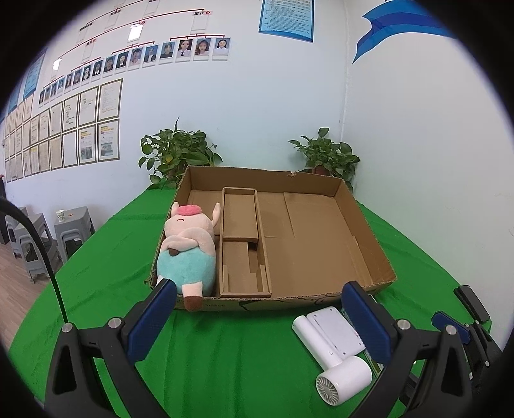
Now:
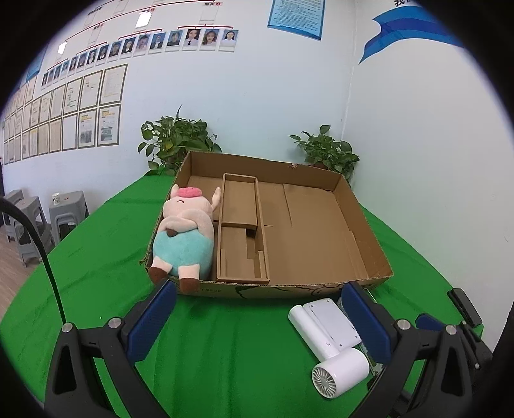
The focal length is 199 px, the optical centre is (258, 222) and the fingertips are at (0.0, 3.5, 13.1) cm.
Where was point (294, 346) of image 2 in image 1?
[299, 356]
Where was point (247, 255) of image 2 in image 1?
[249, 269]
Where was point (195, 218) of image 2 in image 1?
[195, 237]
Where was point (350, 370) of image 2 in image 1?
[353, 378]
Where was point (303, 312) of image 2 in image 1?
[306, 322]
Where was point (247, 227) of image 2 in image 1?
[248, 240]
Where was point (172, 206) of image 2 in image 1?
[173, 225]
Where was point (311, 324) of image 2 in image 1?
[314, 334]
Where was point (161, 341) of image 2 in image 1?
[169, 356]
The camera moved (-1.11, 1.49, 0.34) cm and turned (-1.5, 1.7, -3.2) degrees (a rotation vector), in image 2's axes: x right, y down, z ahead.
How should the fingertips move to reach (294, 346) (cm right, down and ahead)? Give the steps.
In image 1: (299, 356)
Lens distortion: too large to triangulate
Depth ≈ 25.1 cm
Right of the camera ≈ 5.5 cm
Down from the camera ≈ 18.5 cm
Offset = (right, down, depth) − fingertips = (5.5, 18.5, 25.1) − (0.0, 3.5, 13.1) = (5.5, 15.0, 12.0) cm
Between the fingers? no
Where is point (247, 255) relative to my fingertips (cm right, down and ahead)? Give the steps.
In image 1: (249, 269)
Lens distortion: small
With the camera's turn undone = (249, 269) rotated by (1.5, -1.7, 3.2) degrees = (241, 263)
Disparity in y = 263 − 255 = 8 px, too small to triangulate
Depth ≈ 34.3 cm
Right of the camera = (x − centre x) × depth ÷ focal length = (247 − 258) × 34.3 ÷ 199 = -1.9 cm
Down from the camera = (y − centre y) × depth ÷ focal length = (255 − 222) × 34.3 ÷ 199 = 5.7 cm
Offset = (right, down, depth) − fingertips = (-1.9, 5.7, 34.3) − (0.0, 3.5, 13.1) = (-1.9, 2.2, 21.2) cm
Between the fingers? no
